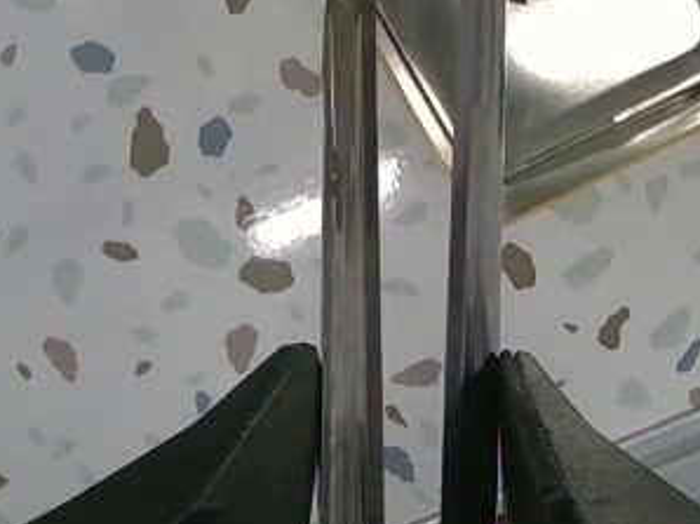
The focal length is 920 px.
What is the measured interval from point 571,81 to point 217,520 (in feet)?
0.882

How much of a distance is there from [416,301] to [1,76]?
176 millimetres

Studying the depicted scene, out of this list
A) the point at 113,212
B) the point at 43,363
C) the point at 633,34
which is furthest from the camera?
the point at 43,363

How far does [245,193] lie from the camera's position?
13.98 inches

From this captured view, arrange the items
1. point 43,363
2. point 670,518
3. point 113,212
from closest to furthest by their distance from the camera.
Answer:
1. point 670,518
2. point 113,212
3. point 43,363

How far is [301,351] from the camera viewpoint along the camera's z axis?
139 millimetres

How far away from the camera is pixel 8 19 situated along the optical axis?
1.113 feet

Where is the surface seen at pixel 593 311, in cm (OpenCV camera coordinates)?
(9.7, 2.0, 35.8)

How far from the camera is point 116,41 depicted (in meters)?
0.338

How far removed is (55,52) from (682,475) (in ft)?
0.985

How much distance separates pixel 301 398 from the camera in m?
0.126

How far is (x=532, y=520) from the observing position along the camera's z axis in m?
0.087

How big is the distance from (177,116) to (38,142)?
0.178 ft

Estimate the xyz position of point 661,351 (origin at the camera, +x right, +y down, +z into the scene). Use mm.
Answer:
(126, 36, 361)

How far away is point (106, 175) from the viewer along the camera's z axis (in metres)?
0.358

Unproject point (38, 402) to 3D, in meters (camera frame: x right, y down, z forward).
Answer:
(-0.128, 0.058, 0.402)

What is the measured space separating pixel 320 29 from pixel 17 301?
0.545 ft

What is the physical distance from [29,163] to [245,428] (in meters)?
0.282

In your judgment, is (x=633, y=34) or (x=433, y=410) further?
(x=433, y=410)

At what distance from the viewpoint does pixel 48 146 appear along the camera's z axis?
0.357 m

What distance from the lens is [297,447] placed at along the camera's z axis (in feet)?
0.399

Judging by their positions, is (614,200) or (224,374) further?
(224,374)
